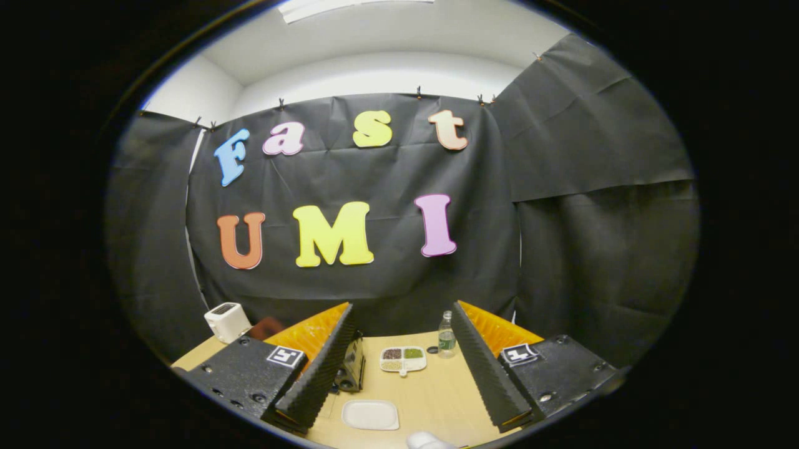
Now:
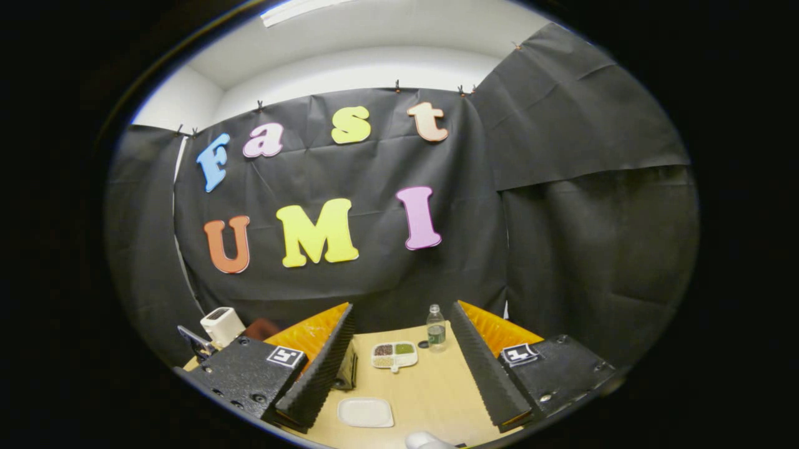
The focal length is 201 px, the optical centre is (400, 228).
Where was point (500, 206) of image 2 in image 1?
[515, 217]
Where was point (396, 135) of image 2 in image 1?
[417, 141]
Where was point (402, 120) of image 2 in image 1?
[423, 126]
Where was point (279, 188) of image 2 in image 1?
[297, 187]
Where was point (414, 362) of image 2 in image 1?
[422, 367]
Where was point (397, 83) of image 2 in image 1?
[418, 90]
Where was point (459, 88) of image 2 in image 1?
[479, 98]
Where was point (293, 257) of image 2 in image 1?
[307, 257]
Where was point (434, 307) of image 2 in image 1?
[448, 313]
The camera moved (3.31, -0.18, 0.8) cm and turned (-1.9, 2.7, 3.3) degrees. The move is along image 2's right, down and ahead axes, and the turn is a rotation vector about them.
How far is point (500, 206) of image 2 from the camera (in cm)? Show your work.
In image 1: (515, 217)
Lens distortion: too large to triangulate
Estimated depth ~ 95.6 cm
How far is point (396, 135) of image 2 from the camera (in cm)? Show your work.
In image 1: (417, 141)
Lens distortion: too large to triangulate
Estimated depth ~ 91.9 cm
